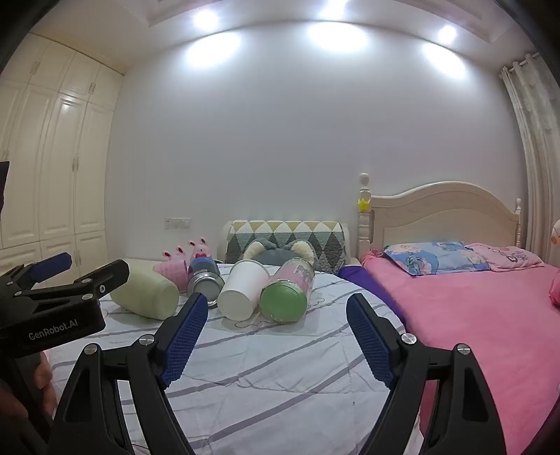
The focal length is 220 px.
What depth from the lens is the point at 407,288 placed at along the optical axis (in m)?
0.726

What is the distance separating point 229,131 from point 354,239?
110.1 cm

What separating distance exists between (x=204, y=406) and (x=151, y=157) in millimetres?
1825

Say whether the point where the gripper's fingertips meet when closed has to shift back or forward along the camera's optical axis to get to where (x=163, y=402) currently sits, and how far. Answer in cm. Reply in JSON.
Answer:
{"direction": "back", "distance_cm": 8.5}

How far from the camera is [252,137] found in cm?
132.0

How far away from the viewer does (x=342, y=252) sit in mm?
1126

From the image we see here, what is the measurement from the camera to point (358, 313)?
0.100 metres

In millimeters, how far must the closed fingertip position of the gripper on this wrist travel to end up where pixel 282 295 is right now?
155

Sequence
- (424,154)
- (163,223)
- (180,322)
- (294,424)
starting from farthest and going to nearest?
(163,223) → (424,154) → (294,424) → (180,322)

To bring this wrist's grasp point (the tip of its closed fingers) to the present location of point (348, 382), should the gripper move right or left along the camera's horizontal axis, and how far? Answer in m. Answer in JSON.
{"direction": "right", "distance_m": 0.065}

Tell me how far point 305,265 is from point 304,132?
1.169 meters

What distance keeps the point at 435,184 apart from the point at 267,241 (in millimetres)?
1188

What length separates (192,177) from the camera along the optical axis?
1427 mm

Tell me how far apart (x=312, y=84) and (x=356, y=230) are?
1053mm

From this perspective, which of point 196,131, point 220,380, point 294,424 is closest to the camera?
point 294,424

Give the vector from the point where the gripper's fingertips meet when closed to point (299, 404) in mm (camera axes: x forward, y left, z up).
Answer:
(9, -18, -97)

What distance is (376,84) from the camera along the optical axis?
112.5 centimetres

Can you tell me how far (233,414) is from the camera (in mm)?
126

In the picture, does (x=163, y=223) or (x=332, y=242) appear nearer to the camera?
(x=332, y=242)

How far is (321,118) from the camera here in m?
1.233

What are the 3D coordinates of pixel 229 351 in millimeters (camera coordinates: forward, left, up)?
(217, 52, -126)

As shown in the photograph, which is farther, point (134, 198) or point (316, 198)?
point (134, 198)

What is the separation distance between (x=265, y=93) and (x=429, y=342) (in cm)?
161.0

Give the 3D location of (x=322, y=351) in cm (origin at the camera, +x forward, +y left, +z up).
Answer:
(21.3, -5.1, -12.3)

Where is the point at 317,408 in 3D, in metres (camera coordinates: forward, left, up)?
(0.131, -0.033, -0.134)

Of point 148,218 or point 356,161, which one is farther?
point 148,218

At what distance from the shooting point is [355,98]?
3.846 feet
